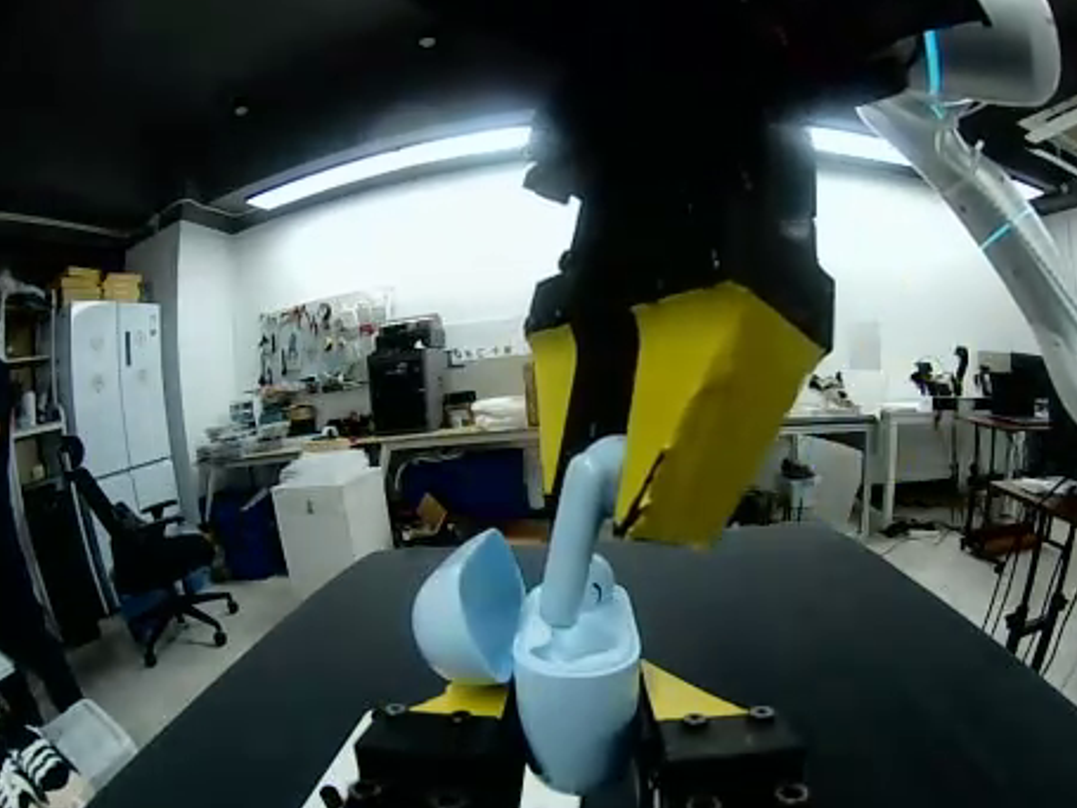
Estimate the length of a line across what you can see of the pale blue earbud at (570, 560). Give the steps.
True size ≈ 3.4 cm
Opposite edges: (554, 627), (601, 438)
Size in pixels = √((601 − 554)² + (627 − 438)²) = 195 px
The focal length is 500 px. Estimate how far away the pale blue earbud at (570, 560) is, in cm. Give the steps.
Depth = focal length × true size ÷ size in pixels = 500 × 3.4 ÷ 195 = 8.7 cm
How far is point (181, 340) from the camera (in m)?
2.512
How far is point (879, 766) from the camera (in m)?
0.225
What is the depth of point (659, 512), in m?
0.072
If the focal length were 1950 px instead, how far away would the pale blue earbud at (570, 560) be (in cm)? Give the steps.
Depth = focal length × true size ÷ size in pixels = 1950 × 3.4 ÷ 195 = 34.0 cm
